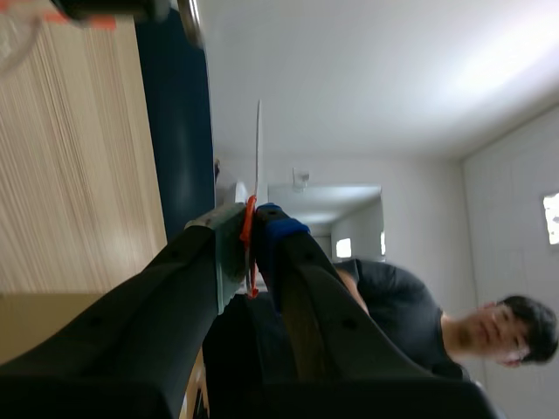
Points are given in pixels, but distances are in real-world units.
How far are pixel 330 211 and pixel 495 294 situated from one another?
1490 mm

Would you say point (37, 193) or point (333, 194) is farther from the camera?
point (333, 194)

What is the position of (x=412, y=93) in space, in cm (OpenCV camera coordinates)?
(69.7, -61.9, 184.9)

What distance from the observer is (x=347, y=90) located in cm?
183.4

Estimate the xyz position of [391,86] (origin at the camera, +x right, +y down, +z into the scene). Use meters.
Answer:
(0.562, -0.633, 1.784)

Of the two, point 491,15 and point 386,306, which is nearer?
point 386,306

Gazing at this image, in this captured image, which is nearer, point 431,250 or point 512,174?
point 512,174

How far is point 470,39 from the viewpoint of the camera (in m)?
1.411

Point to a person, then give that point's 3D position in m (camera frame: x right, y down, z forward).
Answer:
(410, 315), at (0.376, 0.322, 1.012)

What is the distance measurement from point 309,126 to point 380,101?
0.512 metres

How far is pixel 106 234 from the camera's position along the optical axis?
35.7cm

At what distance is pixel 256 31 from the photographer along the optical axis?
1397 millimetres

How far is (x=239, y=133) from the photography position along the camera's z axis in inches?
94.93

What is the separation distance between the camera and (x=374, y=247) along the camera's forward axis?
2.932 meters

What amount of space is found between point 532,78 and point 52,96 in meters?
2.053

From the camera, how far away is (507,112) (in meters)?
2.011

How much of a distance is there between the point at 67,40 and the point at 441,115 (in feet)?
7.137

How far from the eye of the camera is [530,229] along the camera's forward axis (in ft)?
6.947
